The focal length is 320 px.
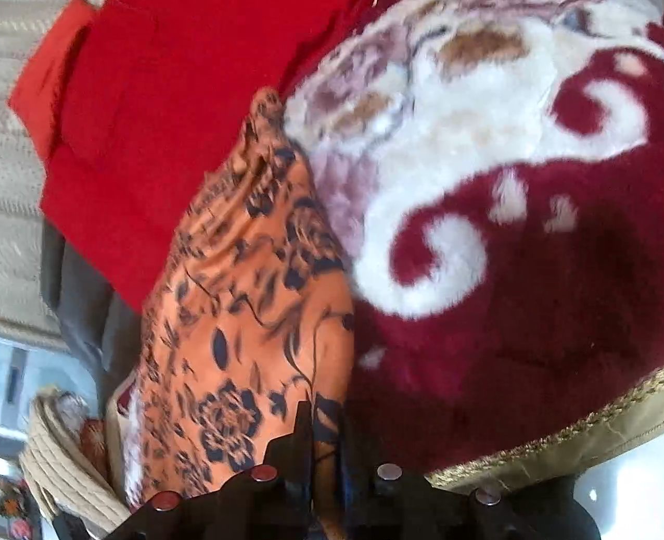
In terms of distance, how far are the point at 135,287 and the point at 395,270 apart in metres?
0.755

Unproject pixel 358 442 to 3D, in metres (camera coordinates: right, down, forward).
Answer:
(0.009, 0.053, 0.089)

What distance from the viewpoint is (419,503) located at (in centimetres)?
6.1

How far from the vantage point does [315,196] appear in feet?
0.724

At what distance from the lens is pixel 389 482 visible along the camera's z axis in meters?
0.069

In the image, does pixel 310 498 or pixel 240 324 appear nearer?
pixel 310 498

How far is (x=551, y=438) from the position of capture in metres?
0.091

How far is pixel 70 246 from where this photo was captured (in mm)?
741

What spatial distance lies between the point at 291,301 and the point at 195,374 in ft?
0.429

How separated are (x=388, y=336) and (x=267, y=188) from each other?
176mm

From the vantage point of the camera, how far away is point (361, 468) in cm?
7.7

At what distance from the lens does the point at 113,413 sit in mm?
860

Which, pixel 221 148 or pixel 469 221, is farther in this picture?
pixel 221 148

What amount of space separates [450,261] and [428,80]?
0.432 ft

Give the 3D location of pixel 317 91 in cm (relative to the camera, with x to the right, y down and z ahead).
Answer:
(-1.3, -20.1, 32.2)

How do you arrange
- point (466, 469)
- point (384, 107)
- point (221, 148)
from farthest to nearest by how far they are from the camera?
1. point (221, 148)
2. point (384, 107)
3. point (466, 469)

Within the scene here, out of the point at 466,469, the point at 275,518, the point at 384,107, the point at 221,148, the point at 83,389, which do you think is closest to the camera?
the point at 275,518

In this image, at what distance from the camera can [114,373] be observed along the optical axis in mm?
942

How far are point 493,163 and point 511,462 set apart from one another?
5.25 inches

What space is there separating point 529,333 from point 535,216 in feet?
0.161

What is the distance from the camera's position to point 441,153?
0.526 feet

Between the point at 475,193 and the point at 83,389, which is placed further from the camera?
the point at 83,389

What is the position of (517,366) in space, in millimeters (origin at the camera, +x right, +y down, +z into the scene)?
(75, 36, 109)
